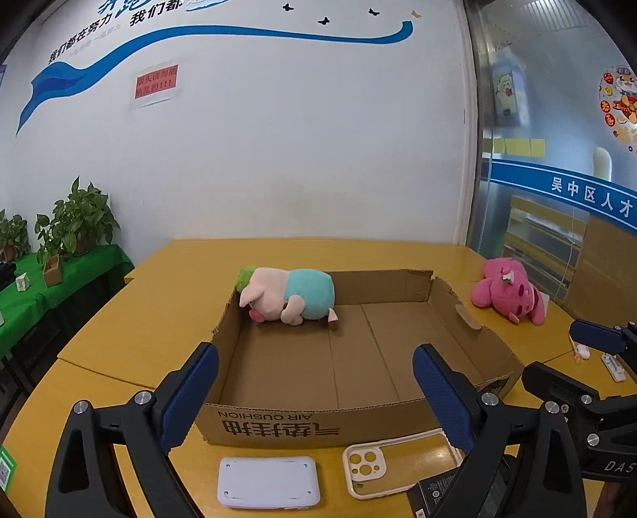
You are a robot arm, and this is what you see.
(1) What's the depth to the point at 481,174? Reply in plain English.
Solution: Its depth is about 943 millimetres.
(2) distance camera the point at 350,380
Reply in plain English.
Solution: 346 millimetres from the camera.
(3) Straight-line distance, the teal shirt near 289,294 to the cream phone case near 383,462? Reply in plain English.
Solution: That's roughly 303 millimetres.
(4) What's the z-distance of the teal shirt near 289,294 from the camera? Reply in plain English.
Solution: 427 millimetres or so.
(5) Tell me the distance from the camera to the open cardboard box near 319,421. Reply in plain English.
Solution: Somewhere near 206 millimetres.
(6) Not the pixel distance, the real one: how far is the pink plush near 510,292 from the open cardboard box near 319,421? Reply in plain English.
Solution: My estimate is 540 millimetres.
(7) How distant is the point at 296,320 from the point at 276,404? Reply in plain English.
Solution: That's roughly 170 millimetres.
